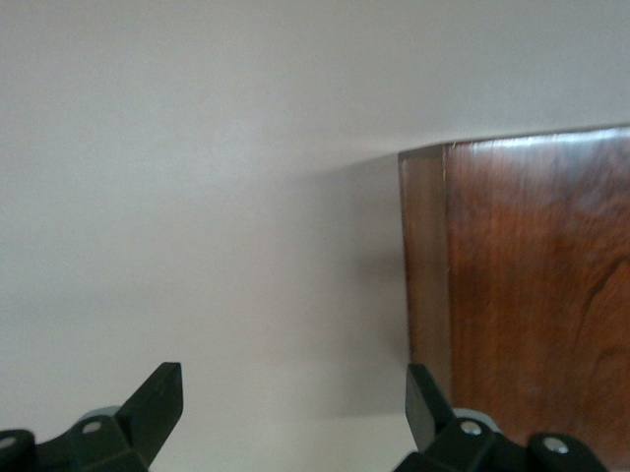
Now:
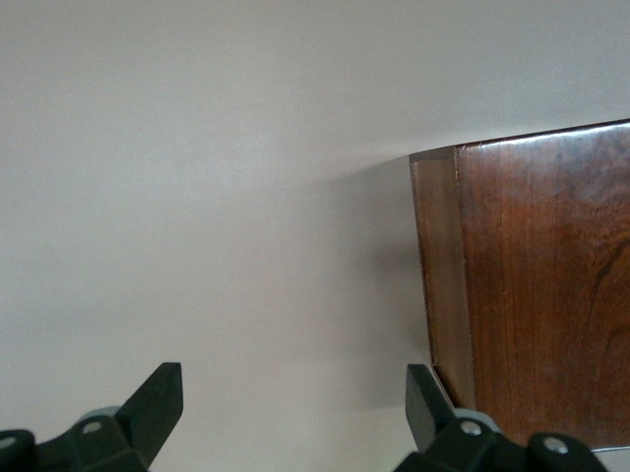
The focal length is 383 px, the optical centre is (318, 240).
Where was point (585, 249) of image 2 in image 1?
[578, 263]
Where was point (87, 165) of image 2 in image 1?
[53, 145]
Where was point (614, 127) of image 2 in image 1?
[617, 133]
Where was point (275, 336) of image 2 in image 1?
[248, 337]
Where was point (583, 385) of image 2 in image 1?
[567, 408]
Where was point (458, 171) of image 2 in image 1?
[446, 171]
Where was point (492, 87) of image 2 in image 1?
[489, 85]
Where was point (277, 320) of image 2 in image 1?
[250, 320]
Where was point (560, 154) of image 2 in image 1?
[557, 160]
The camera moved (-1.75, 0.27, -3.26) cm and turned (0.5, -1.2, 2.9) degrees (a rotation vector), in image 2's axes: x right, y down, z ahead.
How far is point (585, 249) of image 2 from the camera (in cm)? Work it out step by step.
Same point in image 1: (578, 263)
Lens distortion: small
Without the rotation = (578, 263) rotated by (-0.5, 1.2, -2.9) degrees = (591, 253)
Parallax in x = 591 - 585 = 6 px, too small to triangulate
Estimated depth ≈ 37.1 cm
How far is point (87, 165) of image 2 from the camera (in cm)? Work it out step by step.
Same point in image 1: (53, 145)
Lens distortion: small
Without the rotation = (53, 145) rotated by (-0.5, 1.2, -2.9) degrees = (61, 163)
Parallax in x = 61 - 87 = -26 px
Pixels from centre = 61 - 318 = -257 px
Depth = (focal length * move right - pixels from centre * move ahead) / parallax = (383 * (-1.75) - (-257) * (-3.26)) / (-26) = (-670.25 - 837.82) / (-26) = -1508.07 / (-26) = 58.0 cm
